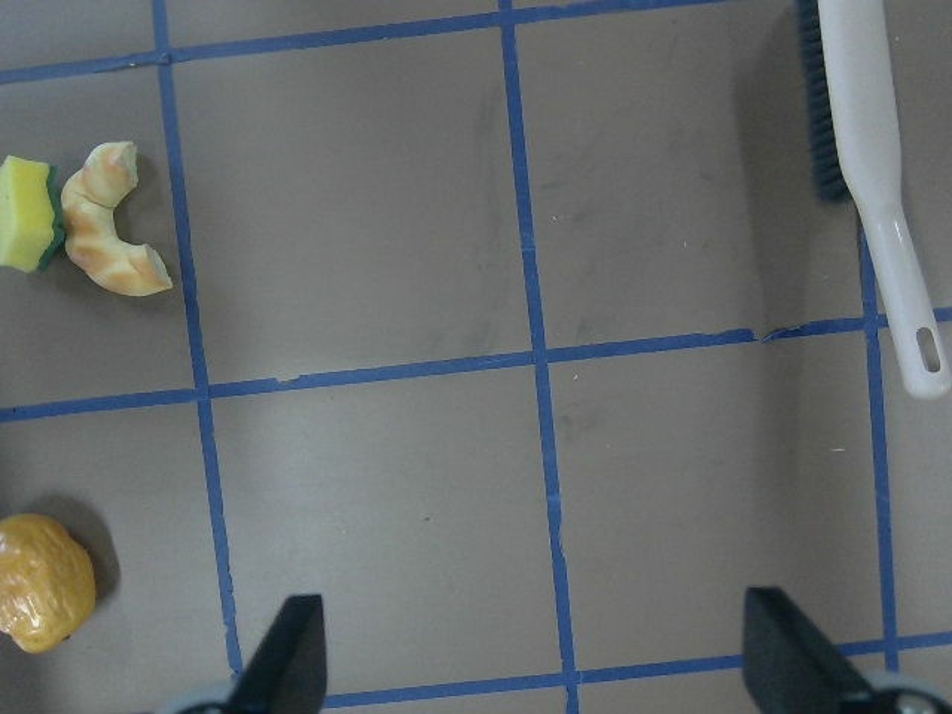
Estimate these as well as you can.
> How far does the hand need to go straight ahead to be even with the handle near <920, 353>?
26.2 cm
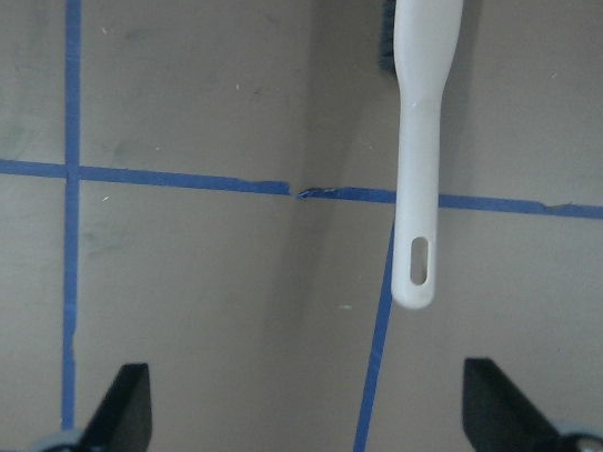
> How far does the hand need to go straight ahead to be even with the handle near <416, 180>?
15.4 cm
